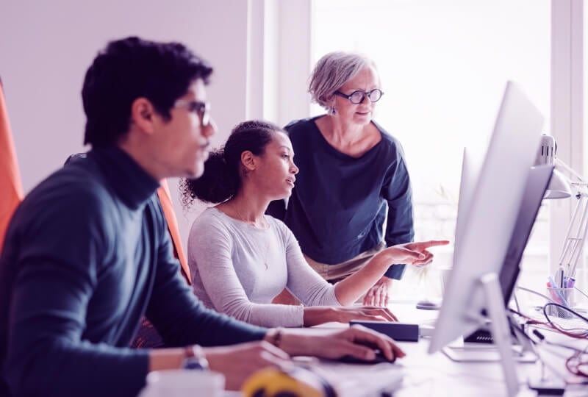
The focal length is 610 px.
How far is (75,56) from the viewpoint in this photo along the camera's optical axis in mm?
3014

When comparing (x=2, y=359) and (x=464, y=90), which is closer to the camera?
(x=2, y=359)

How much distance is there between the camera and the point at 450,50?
10.3ft

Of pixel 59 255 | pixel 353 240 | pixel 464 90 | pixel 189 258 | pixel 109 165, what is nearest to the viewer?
pixel 59 255

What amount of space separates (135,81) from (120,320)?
43 centimetres

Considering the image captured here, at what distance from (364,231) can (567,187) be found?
98cm

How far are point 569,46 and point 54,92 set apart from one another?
8.21ft

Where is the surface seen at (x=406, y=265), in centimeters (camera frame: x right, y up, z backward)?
(49, -29, -269)

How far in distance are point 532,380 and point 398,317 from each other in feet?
2.60

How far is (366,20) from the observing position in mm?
3209

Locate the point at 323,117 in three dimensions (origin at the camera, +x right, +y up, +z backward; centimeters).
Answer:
(13, 36, -269)

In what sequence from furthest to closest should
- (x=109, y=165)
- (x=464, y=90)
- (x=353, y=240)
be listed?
(x=464, y=90), (x=353, y=240), (x=109, y=165)

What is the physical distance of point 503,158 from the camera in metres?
0.95

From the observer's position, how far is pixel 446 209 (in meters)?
3.10

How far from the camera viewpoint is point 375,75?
2539mm

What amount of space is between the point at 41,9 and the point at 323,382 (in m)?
2.83

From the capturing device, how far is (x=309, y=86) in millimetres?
2666

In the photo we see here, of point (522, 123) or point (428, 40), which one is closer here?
point (522, 123)

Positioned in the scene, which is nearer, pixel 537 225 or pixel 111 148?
pixel 111 148

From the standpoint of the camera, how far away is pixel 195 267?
1.80 meters

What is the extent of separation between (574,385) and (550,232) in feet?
6.68

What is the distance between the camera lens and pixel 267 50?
297cm

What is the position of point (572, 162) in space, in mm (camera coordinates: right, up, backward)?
(1320, 169, -2904)
